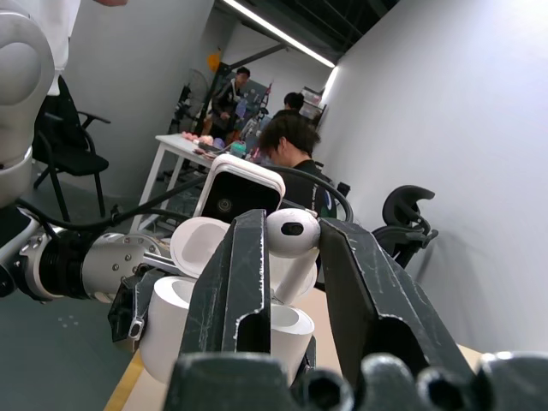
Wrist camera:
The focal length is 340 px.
camera depth of point (70, 239)	27.8 centimeters
camera range to point (27, 282)	26.9 centimeters
point (29, 125)-point (392, 285) closer to camera	point (392, 285)
estimated depth of point (250, 273)	6.6 centimeters
